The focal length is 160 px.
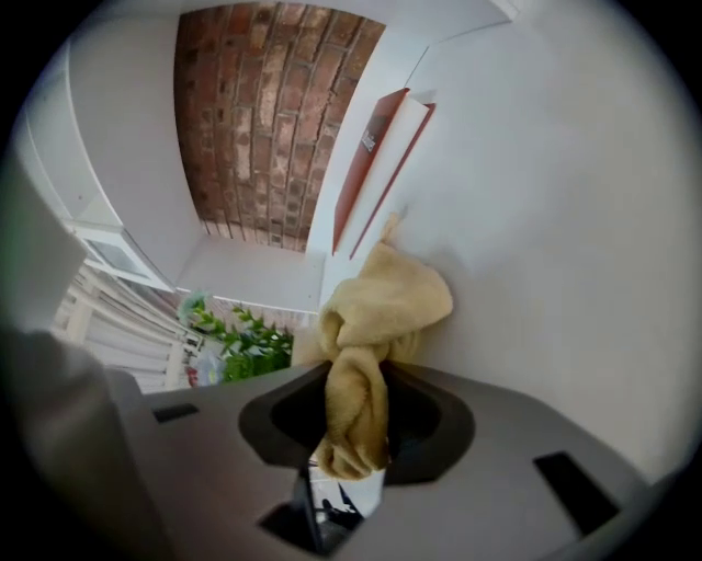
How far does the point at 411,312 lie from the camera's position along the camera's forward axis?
0.098 metres

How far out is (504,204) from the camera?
6.7cm

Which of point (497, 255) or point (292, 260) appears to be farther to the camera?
point (292, 260)

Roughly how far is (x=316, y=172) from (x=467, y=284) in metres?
0.506

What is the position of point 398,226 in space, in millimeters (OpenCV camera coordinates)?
(44, -56, 165)

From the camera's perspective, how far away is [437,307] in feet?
0.326

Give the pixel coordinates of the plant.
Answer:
(237,340)

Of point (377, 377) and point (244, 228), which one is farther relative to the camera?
point (244, 228)

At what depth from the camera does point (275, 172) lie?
0.419 m

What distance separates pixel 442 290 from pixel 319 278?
0.550m

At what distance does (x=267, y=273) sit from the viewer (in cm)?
54.6

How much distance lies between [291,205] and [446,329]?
594 mm

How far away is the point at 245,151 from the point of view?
0.348m

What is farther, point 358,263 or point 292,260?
point 292,260

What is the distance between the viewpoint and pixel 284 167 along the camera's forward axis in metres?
0.408

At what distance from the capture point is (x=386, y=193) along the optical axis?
202mm

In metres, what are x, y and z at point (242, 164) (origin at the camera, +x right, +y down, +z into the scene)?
(-0.339, -0.343, 0.379)

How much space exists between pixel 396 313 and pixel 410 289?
2.0 centimetres
